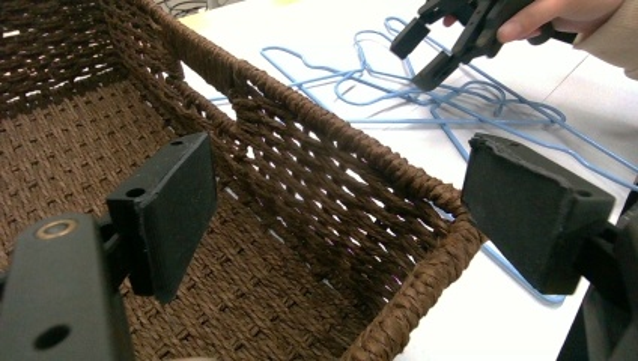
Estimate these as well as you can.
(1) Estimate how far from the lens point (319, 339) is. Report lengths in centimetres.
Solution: roughly 18.9 cm
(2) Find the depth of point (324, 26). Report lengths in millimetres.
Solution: roughly 483 mm
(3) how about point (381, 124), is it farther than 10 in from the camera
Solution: yes
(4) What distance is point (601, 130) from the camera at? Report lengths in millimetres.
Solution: roughly 353 mm
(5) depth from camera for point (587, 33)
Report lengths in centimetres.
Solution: roughly 28.8 cm
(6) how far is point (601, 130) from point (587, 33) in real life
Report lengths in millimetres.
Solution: roughly 121 mm
